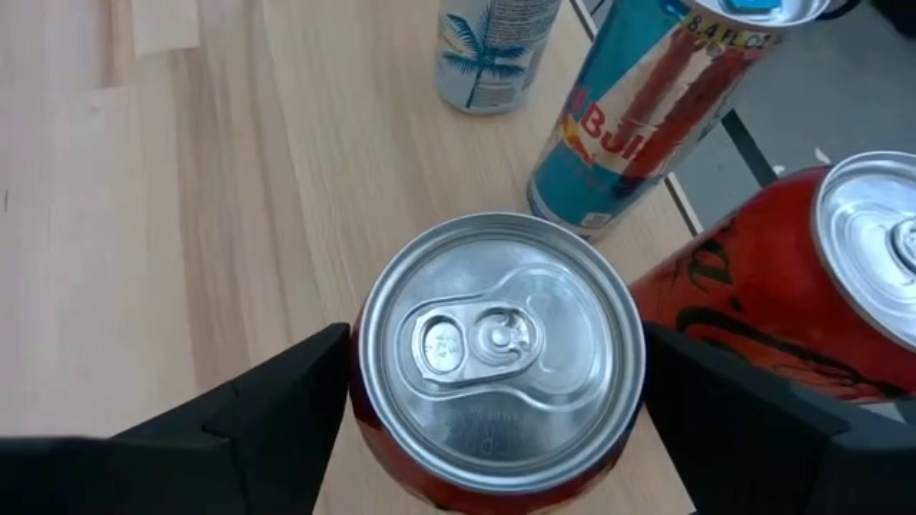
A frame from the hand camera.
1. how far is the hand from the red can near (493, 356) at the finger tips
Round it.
2 centimetres
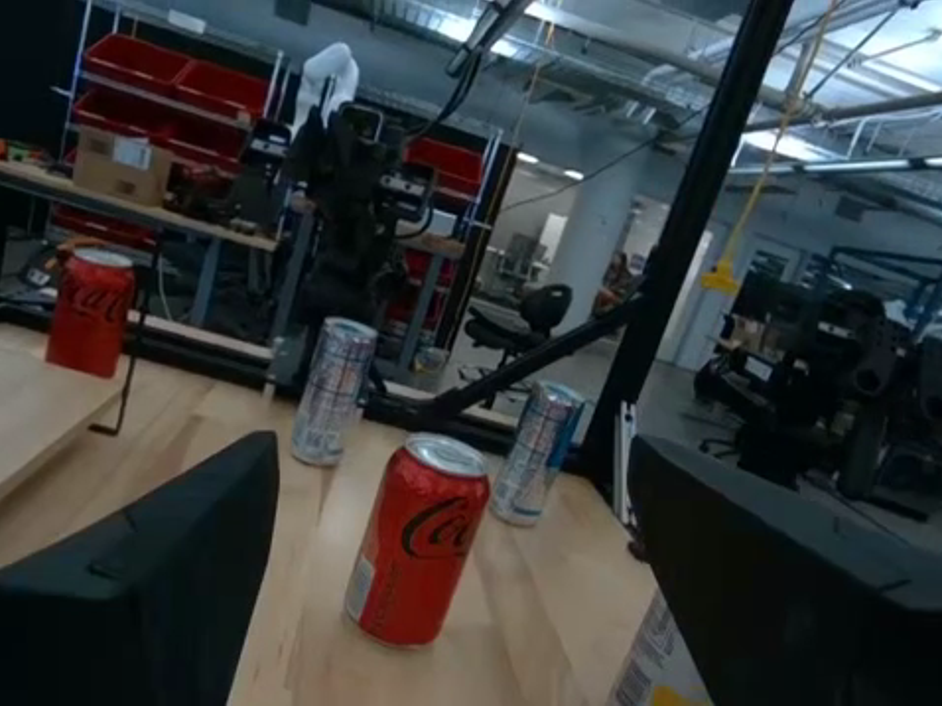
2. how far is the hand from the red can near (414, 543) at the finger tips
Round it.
27 centimetres
